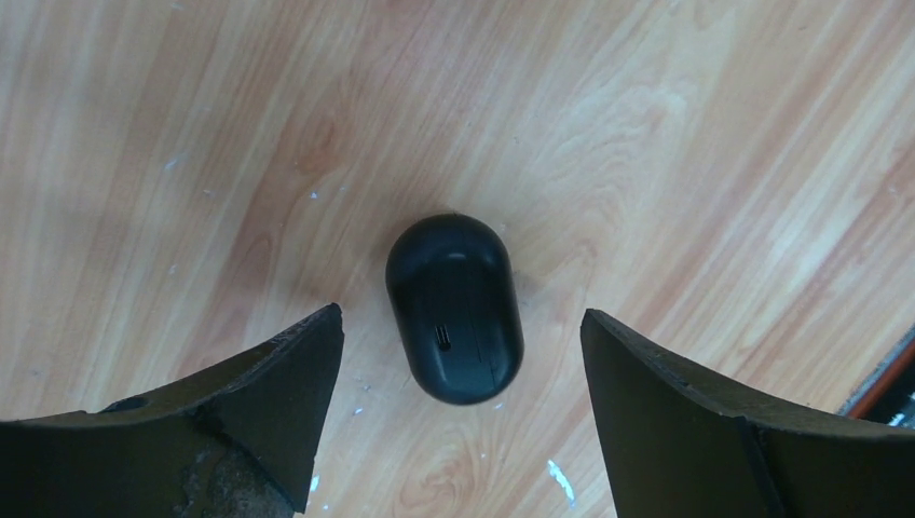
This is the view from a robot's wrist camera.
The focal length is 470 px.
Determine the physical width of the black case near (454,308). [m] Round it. 0.04 meters
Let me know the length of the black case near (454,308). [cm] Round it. 6 centimeters
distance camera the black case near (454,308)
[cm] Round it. 14 centimeters
